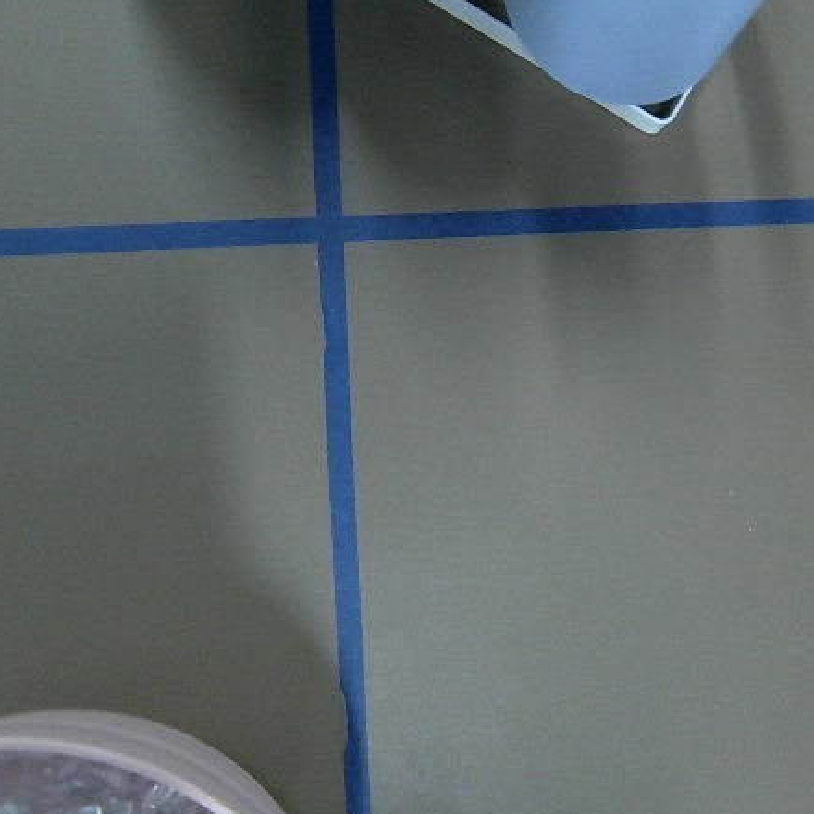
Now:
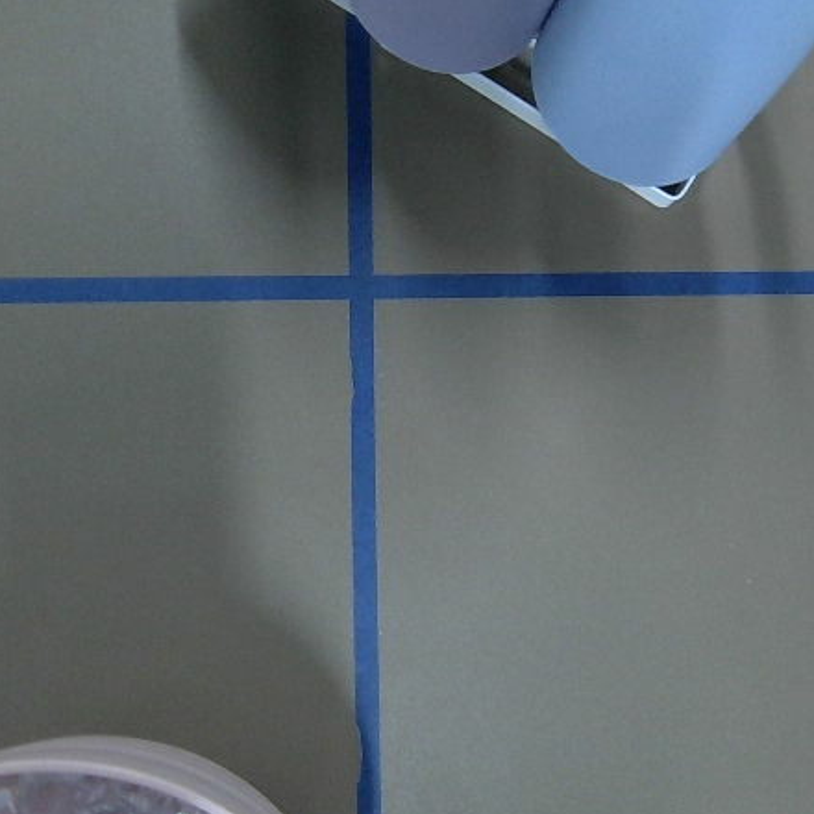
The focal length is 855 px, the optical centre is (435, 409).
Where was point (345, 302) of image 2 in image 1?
[313, 246]
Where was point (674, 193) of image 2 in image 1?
[663, 116]
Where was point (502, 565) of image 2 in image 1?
[489, 520]
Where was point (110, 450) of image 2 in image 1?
[70, 411]
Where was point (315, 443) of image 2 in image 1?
[287, 397]
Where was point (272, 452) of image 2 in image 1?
[242, 408]
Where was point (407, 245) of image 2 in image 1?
[378, 182]
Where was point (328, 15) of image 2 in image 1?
out of view
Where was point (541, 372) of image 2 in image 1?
[525, 315]
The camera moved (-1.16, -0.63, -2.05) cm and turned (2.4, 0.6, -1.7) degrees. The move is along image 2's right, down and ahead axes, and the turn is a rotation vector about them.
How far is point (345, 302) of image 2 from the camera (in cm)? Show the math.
Match in image 1: (313, 246)
Lens distortion: small
Corrected for the turn = (313, 246) rotated by (-2.4, -0.6, 1.7) degrees = (309, 279)
Disparity in x = 309 − 345 = -36 px
Pixels from centre = 309 − 435 = -126 px
Depth = (focal length × move right − pixels from centre × move ahead) ÷ disparity = (855 × (-1.16) − (-126) × (-2.05)) ÷ (-36) = (-991.8 − 258.3) ÷ (-36) = -1250.1 ÷ (-36) = 34.7 cm
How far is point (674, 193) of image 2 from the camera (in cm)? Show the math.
Match in image 1: (663, 116)
Lens distortion: small
Corrected for the turn = (663, 116) rotated by (-2.4, -0.6, 1.7) degrees = (658, 163)
Disparity in y = 163 − 193 = -30 px
Pixels from centre = 163 − 409 = -246 px
Depth = (focal length × move down − pixels from centre × move ahead) ÷ disparity = (855 × (-0.63) − (-246) × (-2.05)) ÷ (-30) = (-538.65 − 504.3) ÷ (-30) = -1042.95 ÷ (-30) = 34.8 cm
